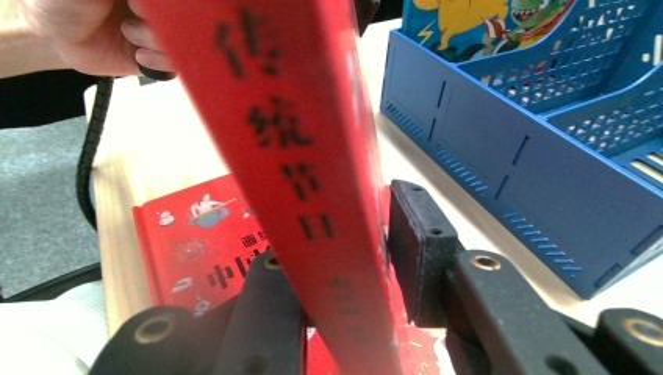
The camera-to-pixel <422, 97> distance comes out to three hundred two millimetres.
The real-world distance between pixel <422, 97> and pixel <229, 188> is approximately one hundred eighty-three millimetres.
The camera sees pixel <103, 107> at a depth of two hundred seventy-seven millimetres.
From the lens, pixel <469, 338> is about sixty-seven millimetres away.
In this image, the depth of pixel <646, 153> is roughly three hundred twenty-six millimetres.
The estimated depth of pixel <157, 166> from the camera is three hundred sixteen millimetres.
